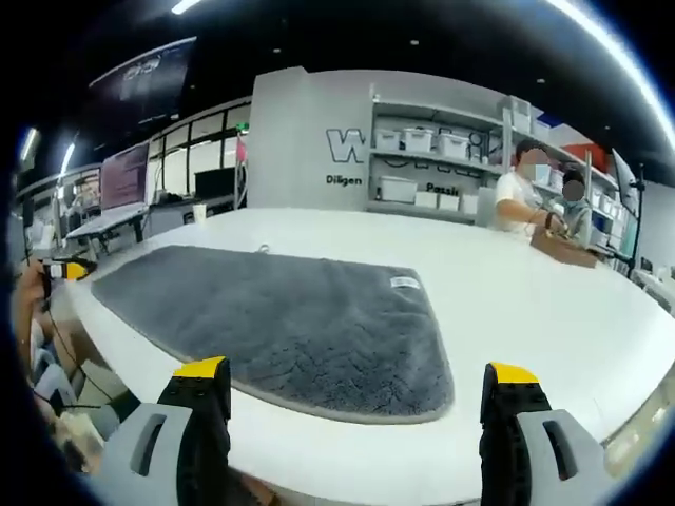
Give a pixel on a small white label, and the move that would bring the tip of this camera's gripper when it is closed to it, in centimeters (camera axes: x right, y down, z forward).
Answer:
[404,281], offset (8.8, -2.0, 26.4)

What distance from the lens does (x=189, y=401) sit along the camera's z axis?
6.1 centimetres

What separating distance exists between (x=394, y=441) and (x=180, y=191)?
5.266 m

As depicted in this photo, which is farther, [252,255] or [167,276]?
[252,255]

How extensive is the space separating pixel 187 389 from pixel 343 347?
0.181m

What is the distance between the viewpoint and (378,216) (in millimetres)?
1077

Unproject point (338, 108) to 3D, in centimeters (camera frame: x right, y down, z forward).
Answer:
(-14.9, -201.4, 240.5)

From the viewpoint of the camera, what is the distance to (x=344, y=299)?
32.6 cm

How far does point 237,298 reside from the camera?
30.7 cm

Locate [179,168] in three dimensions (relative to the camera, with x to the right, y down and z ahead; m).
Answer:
(-3.615, -2.007, 3.409)

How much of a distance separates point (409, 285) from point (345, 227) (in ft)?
1.607

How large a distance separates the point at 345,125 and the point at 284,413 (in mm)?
3012

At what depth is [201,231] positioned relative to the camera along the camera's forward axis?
28.12 inches

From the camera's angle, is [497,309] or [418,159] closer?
[497,309]

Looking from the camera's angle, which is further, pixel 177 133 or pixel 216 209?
pixel 177 133

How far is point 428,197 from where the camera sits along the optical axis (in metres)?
2.271

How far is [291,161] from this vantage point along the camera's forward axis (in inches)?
105.70

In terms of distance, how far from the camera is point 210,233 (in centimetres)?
68.8
